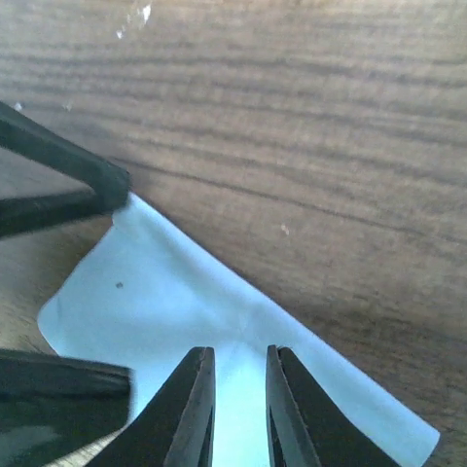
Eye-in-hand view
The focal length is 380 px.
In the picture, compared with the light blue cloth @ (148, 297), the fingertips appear lower.
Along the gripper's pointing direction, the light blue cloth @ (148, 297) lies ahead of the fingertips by 5 centimeters.
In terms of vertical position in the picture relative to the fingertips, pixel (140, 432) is further down.
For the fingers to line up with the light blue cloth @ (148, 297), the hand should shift 4 centimeters to the left.
